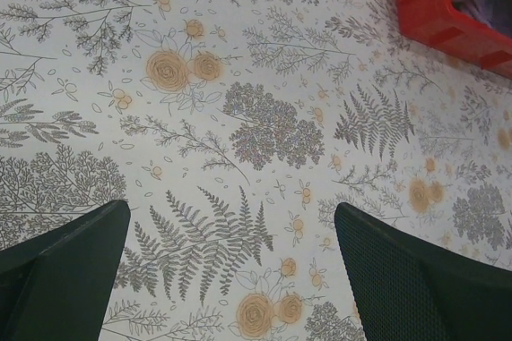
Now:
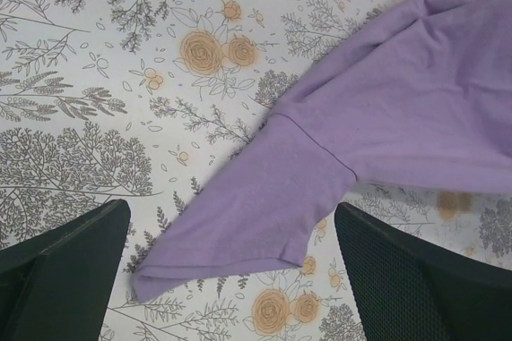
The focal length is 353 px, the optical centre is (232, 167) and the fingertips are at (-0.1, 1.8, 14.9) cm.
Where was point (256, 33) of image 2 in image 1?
[220, 48]
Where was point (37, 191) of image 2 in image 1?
[13, 216]
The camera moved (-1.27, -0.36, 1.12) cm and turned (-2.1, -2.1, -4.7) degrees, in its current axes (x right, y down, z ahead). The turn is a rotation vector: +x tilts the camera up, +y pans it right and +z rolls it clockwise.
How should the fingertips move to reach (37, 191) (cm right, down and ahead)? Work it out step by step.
Same point in image 1: (13, 216)
Lens distortion: small
With the camera's turn undone = (13, 216) rotated by (2.1, 2.1, 4.7) degrees = (29, 185)
Parallax in x = 29 - 37 = -8 px, too small to triangulate
Depth by eye ~ 23.8 cm
Right of the camera ~ -13.3 cm
Down from the camera ~ 1.7 cm
Offset = (right, down, depth) - fingertips = (-13.3, 1.7, 23.8) - (-0.1, 1.8, 14.9) = (-13.2, -0.1, 8.9) cm
Between the fingers? no
